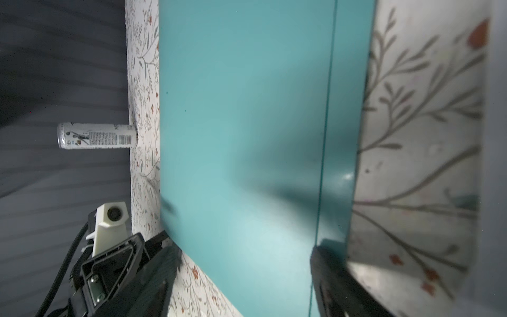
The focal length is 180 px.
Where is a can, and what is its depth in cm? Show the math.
Location: (78, 135)
Endpoints: (97, 124), (97, 148)
Apparent span = 148 - 124 = 24 px
Physical span ≈ 5.4 cm
Depth = focal length · physical span / apparent span = 180 · 5.4 / 24 = 40.5 cm
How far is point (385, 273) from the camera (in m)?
0.073
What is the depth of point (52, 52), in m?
0.470
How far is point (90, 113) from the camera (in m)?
0.536
